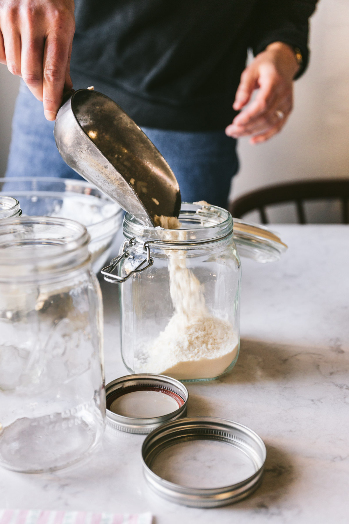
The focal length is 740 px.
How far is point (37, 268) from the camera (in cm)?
51.5
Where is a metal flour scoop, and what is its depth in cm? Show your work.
Pixel: (115, 156)
Opposite edges: (65, 102), (173, 216)
Apparent size = sqrt((173 - 65)^2 + (216 - 102)^2) = 157 px
Actual size: about 13.3 cm
Distance from the camera = focal length * actual size / apparent size = 740 * 13.3 / 157 = 62.7 cm
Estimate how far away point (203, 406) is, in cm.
62.5
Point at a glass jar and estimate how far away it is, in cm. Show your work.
Pixel: (185, 291)
Opposite edges: (155, 371), (215, 206)
Apparent size = sqrt((215 - 155)^2 + (371 - 206)^2) = 176 px
Actual size: about 15.3 cm
Distance from the camera = focal length * actual size / apparent size = 740 * 15.3 / 176 = 64.3 cm
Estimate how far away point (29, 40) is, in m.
0.613
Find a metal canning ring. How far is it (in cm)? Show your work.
Pixel: (201, 433)
Opposite edges: (142, 458), (264, 460)
Apparent size = sqrt((264 - 142)^2 + (460 - 458)^2) = 122 px
Actual size: about 9.2 cm
Distance from the camera = focal length * actual size / apparent size = 740 * 9.2 / 122 = 55.8 cm
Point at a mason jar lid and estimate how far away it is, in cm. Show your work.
Pixel: (203, 461)
Opposite edges: (142, 459), (264, 461)
Apparent size = sqrt((264 - 142)^2 + (461 - 459)^2) = 122 px
Actual size: about 9.1 cm
Distance from the camera = focal length * actual size / apparent size = 740 * 9.1 / 122 = 55.2 cm
